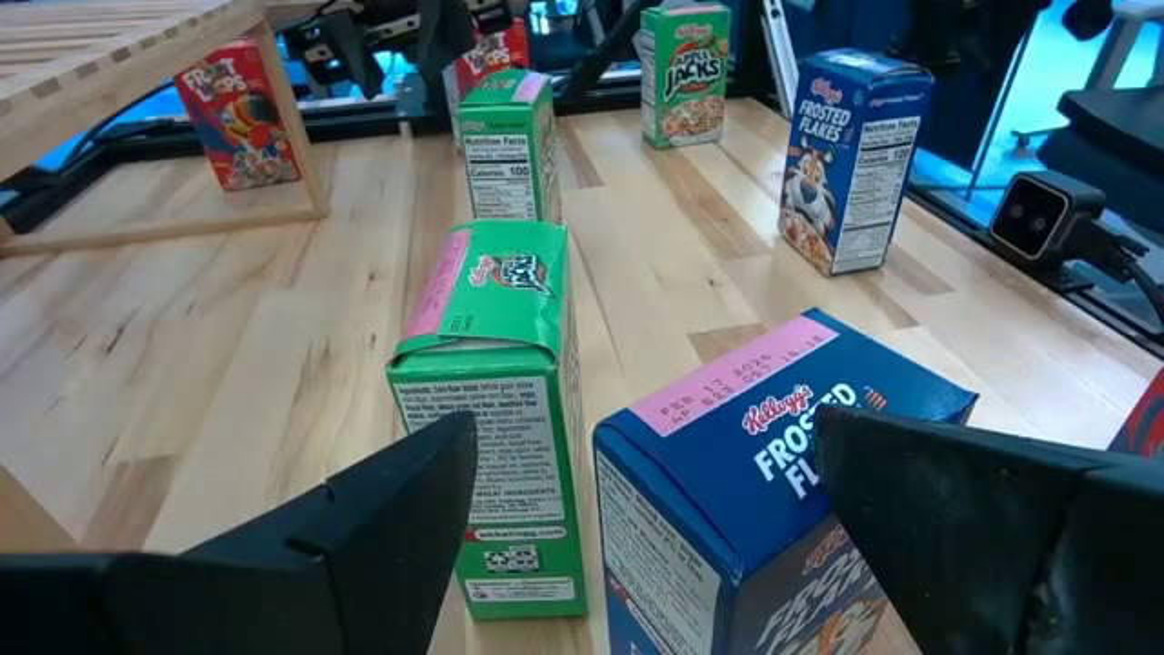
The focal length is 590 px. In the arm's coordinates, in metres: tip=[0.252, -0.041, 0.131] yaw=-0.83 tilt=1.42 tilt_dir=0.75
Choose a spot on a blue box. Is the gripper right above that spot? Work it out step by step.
Blue box: at (862, 93)
Spot straight below the gripper: (642, 469)
Offset right in the picture ≈ 0.143 m
Offset up in the picture ≈ 0.261 m
Picture right, in the arm's axes = (cos(yaw), sin(yaw)) = (cos(-0.83), sin(-0.83)) = (0.675, -0.738)
Picture up, in the arm's axes = (-sin(yaw), cos(yaw)) = (0.738, 0.675)
Move = offset right · picture right + offset up · picture up = 0.143 · (0.675, -0.738) + 0.261 · (0.738, 0.675) = (0.289, 0.071) m
Target = tip + move = (0.252, -0.041) + (0.289, 0.071) = (0.541, 0.030) m
Length of the move = √(0.289² + 0.071²) = 0.298 m
Lined up (within 0.02 m)? 0.298 ≥ 0.02, so no
